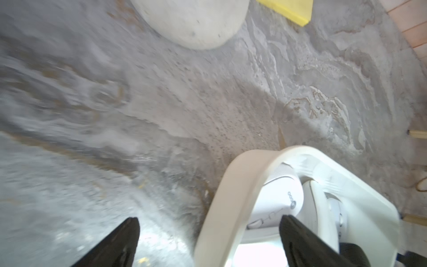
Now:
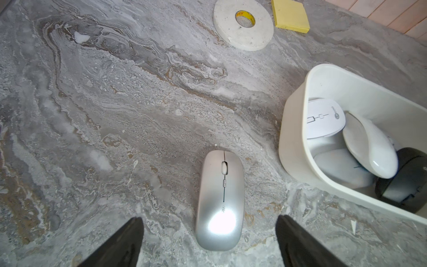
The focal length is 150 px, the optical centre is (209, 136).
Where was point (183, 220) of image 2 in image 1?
out of view
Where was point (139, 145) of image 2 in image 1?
out of view
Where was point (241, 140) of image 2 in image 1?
hidden
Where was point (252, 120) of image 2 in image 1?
[166, 194]
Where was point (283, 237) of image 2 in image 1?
on the gripper
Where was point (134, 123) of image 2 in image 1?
out of view
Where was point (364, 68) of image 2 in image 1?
[353, 102]
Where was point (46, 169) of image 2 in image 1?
out of view
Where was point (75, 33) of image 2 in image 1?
out of view
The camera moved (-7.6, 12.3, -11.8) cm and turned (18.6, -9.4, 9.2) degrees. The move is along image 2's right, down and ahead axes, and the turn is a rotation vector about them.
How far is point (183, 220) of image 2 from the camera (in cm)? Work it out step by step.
Match in image 1: out of view, so can't triangulate
Depth ≈ 17.9 cm
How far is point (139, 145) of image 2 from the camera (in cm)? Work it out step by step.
Match in image 1: out of view, so can't triangulate
Depth ≈ 19.4 cm
